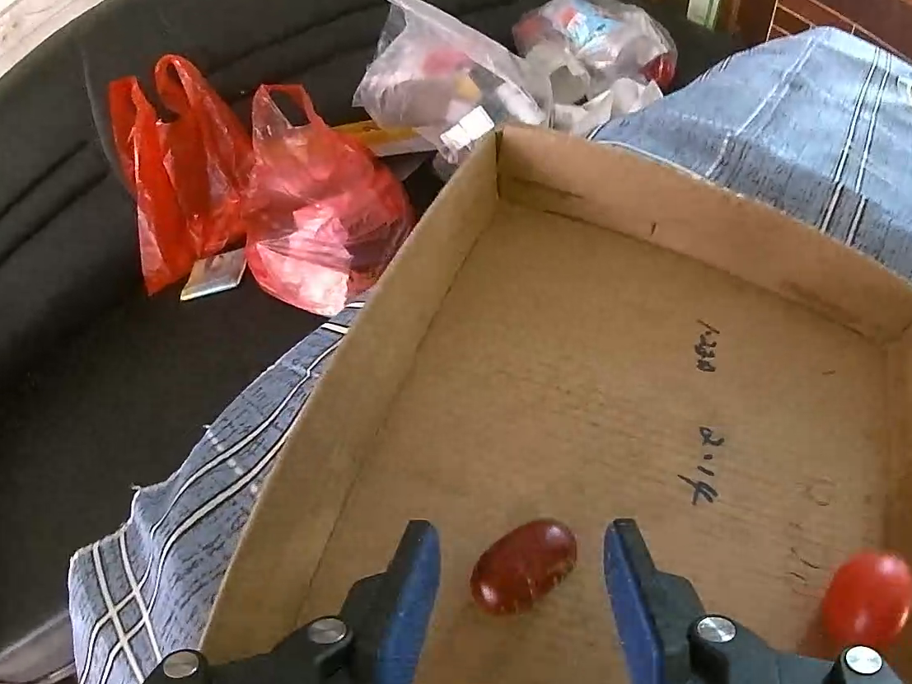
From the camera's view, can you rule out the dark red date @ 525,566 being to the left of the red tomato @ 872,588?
no
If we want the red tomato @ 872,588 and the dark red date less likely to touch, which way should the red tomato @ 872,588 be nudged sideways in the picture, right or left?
right
